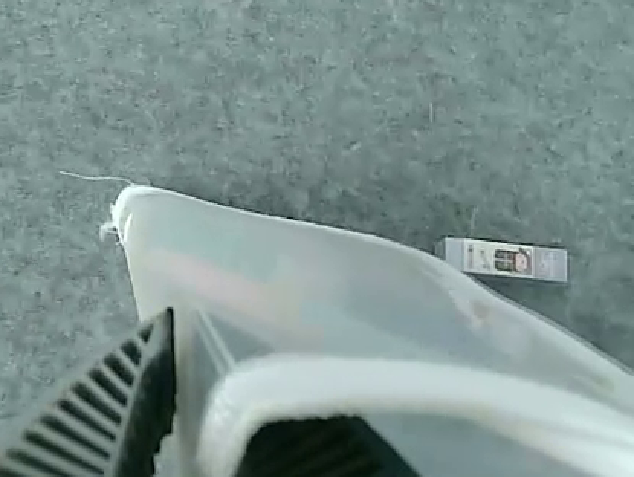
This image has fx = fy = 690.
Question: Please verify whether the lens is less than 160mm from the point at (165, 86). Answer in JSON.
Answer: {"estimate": false}

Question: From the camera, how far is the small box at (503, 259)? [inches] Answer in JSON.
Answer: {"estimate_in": 14.5}

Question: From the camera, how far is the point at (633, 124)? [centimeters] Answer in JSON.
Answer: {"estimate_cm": 41.3}

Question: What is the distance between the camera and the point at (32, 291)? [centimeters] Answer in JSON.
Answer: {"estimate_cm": 32.7}

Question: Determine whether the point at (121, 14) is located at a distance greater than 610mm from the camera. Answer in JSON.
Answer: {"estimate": false}

